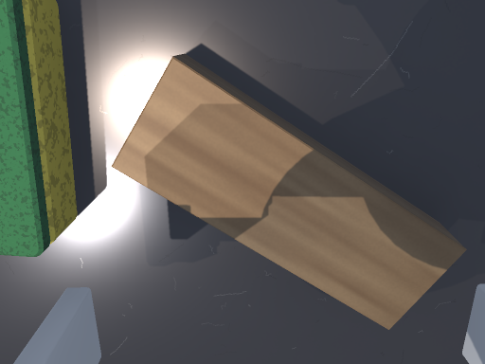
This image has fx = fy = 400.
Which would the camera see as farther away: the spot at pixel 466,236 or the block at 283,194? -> The spot at pixel 466,236.
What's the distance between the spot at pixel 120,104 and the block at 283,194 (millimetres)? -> 58 mm.
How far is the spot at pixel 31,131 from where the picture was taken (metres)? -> 0.103 m.
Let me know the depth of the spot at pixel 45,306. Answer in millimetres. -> 151 mm.
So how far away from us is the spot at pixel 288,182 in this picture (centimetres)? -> 11.0 cm.
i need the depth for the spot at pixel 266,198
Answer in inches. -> 4.4 in.
